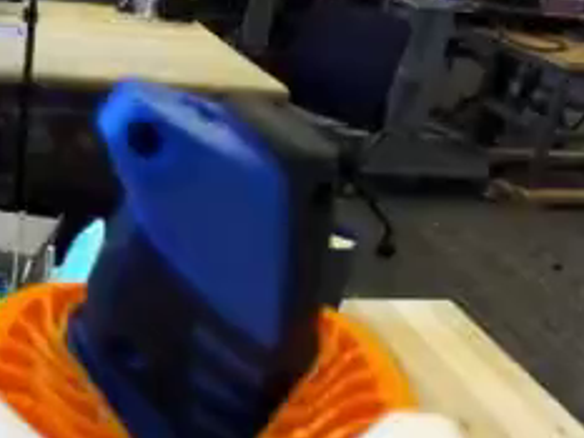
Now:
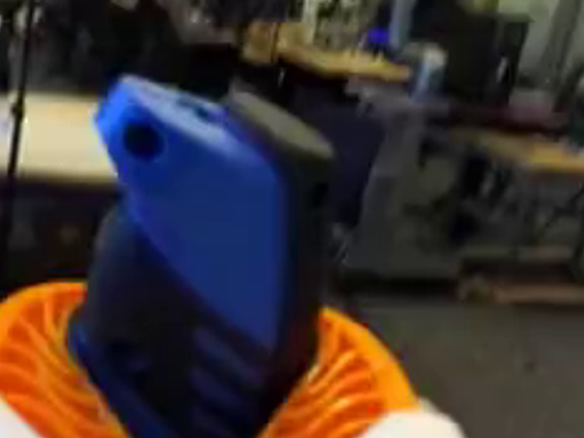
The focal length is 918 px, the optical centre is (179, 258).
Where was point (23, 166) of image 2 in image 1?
[38, 76]
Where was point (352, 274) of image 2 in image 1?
[375, 177]
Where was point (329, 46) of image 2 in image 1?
out of view
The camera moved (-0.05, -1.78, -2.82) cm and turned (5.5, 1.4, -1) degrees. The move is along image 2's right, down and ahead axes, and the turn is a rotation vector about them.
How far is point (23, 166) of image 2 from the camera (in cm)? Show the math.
In image 1: (38, 76)
Lens distortion: small
Corrected for the turn = (38, 76) rotated by (-5.5, -1.4, 1) degrees = (20, 163)
Disparity in x = 20 - 23 = -3 px, too small to triangulate
Depth by eye: about 220.9 cm
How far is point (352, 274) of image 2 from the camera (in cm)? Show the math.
In image 1: (375, 177)
Lens distortion: small
Corrected for the turn = (375, 177) rotated by (-5.5, -1.4, 1) degrees = (352, 269)
Disparity in y = 269 - 274 = -5 px, too small to triangulate
Depth by eye: about 443.8 cm
